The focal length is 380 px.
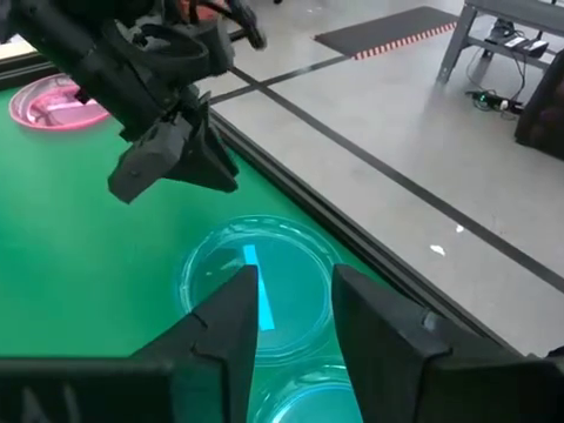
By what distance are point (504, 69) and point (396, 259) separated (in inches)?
118.87

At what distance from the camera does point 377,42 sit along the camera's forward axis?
304.5 centimetres

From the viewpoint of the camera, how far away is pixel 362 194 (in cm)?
177.1

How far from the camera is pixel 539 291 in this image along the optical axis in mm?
1473

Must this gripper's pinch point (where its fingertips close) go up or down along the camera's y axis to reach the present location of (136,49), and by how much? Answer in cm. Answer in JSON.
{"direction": "up", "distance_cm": 13.6}

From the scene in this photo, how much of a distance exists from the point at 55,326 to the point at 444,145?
2150 mm

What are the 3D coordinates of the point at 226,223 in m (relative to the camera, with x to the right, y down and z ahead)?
(-0.059, 0.013, 0.398)

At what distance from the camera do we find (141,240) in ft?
1.24

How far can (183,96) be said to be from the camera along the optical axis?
0.31m

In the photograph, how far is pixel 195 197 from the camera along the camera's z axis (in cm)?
42.6

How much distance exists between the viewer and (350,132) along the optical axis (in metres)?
2.13

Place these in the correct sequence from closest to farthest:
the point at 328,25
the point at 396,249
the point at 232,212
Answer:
the point at 232,212, the point at 396,249, the point at 328,25

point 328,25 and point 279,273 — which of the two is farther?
point 328,25

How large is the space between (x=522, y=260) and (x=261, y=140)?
1.28 metres

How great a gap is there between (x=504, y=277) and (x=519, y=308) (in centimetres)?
13.3

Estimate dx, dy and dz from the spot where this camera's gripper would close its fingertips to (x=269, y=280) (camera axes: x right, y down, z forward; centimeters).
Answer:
(-1.5, 4.4, 24.5)

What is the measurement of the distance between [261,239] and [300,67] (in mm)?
2487

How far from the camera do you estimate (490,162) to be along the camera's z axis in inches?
80.11

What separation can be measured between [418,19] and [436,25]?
174mm

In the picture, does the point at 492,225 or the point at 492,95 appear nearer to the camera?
the point at 492,225

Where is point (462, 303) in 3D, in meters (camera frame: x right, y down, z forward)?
(0.639, 0.329, 1.394)

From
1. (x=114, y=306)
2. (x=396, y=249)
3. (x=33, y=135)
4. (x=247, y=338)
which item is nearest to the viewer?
(x=247, y=338)

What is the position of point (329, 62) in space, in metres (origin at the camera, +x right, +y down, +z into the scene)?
(0.333, -1.055, 2.743)

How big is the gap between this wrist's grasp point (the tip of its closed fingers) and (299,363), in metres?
0.22

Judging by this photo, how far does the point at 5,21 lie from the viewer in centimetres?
25.1

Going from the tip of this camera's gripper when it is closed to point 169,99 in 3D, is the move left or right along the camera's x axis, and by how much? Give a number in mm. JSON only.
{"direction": "left", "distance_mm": 89}

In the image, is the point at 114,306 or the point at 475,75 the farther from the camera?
the point at 475,75
